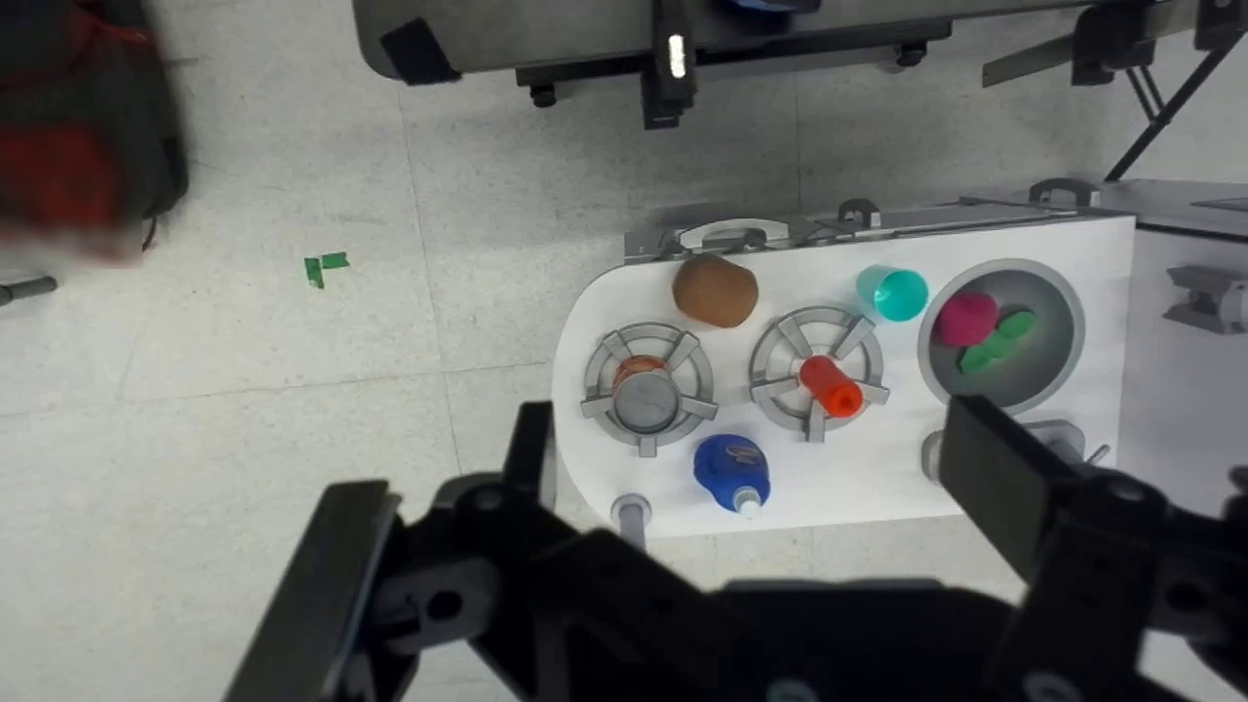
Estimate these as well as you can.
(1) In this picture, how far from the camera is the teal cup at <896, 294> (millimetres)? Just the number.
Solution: 667
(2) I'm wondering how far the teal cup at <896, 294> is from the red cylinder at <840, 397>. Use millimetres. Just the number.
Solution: 113
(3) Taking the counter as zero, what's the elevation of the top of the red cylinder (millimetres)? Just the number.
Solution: 98
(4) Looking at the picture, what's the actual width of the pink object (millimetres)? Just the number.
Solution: 65
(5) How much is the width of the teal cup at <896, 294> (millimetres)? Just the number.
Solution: 62
